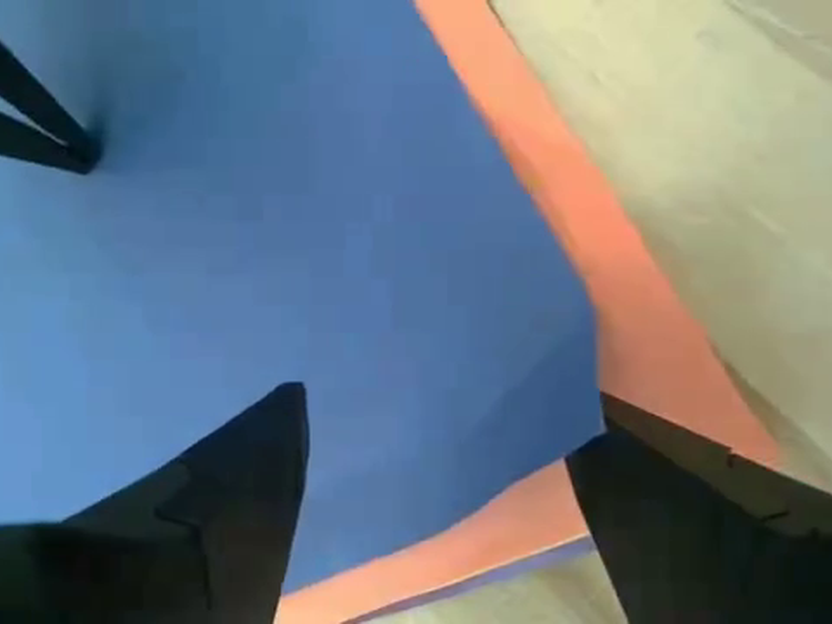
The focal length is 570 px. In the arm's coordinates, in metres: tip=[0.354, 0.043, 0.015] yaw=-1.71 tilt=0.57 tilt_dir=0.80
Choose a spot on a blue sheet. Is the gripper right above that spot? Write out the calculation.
Blue sheet: pixel (300, 240)
Where the gripper would land: (482, 395)
Error right in the image: about -0.047 m
Error up in the image: about 0.036 m
Image right, in the arm's axes = (cos(yaw), sin(yaw)) = (cos(-1.71), sin(-1.71)) = (-0.139, -0.990)
Image up, in the arm's axes = (-sin(yaw), cos(yaw)) = (0.990, -0.139)
Move = error right * image right + error up * image up = -0.047 * (-0.139, -0.990) + 0.036 * (0.990, -0.139) = (0.042, 0.042) m
Target = tip + move = (0.354, 0.043) + (0.042, 0.042) = (0.396, 0.085) m
Distance to move = sqrt(0.042^2 + 0.042^2) = 0.059 m
Lined up (within 0.02 m)? 0.059 >= 0.02, so no
